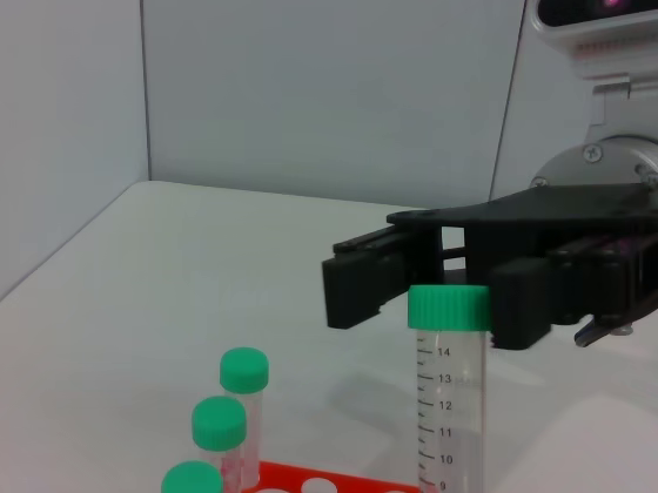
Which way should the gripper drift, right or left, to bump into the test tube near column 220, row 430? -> Left.
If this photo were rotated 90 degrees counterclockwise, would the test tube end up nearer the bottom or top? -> Bottom.
